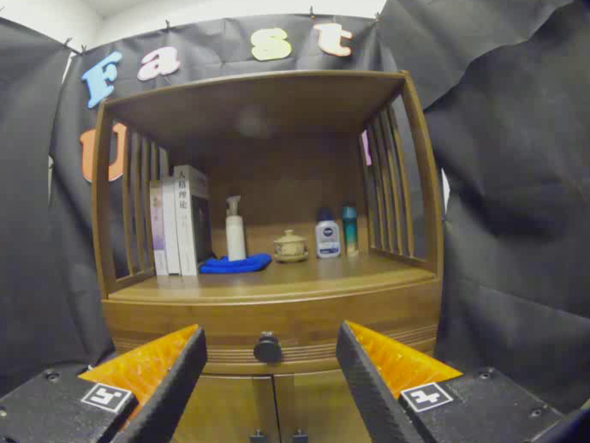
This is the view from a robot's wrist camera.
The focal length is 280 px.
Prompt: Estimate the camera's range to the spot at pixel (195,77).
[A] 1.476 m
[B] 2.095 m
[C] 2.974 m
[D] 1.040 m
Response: D

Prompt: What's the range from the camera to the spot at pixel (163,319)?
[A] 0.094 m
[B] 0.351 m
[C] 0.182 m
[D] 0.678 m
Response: B

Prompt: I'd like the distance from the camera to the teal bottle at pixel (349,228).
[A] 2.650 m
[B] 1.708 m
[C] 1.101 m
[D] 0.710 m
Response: D

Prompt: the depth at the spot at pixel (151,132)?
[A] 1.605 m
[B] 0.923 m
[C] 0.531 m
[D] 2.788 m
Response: C

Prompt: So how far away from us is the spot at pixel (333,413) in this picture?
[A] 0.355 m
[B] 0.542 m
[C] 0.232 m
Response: A

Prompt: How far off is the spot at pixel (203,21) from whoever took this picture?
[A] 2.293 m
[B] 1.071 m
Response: B

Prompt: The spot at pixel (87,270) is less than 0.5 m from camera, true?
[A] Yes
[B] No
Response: B

